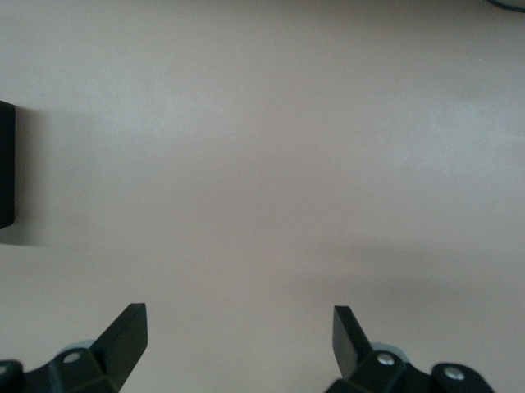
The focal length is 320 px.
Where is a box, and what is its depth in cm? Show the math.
Pixel: (6, 164)
Edge pixels: (7, 103), (7, 226)
Span in the image = 226 - 103 = 123 px
Physical span ~ 21.9 cm
Depth = focal length * physical span / span in the image = 320 * 21.9 / 123 = 57.0 cm
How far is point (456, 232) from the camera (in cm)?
59.2
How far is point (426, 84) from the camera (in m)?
0.563
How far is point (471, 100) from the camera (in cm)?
56.6
